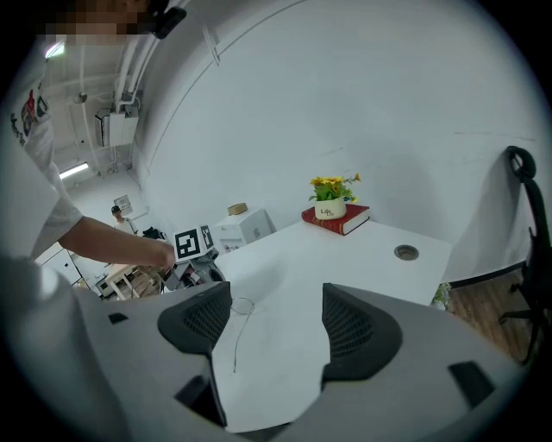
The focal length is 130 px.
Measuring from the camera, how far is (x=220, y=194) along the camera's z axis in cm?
119.7

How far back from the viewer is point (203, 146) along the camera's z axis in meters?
1.058

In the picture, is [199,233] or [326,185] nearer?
[199,233]

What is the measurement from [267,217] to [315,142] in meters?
0.626

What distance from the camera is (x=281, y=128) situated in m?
0.685

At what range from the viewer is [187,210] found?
1.721 meters

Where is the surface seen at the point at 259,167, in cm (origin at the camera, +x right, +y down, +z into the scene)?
(-10.4, -37.2, 87.4)

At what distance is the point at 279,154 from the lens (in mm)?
768

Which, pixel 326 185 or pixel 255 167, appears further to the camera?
pixel 255 167

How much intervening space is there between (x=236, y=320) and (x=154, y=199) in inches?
155.80

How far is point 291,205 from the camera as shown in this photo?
875 mm

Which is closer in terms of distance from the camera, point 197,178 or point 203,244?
point 203,244

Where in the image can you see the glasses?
(240,310)

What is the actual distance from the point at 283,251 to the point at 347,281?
255 millimetres

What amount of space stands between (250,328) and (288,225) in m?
0.766

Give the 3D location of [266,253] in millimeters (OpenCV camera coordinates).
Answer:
(-28, 133, 505)

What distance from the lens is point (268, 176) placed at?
34.23 inches

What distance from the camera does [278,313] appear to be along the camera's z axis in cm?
25.1
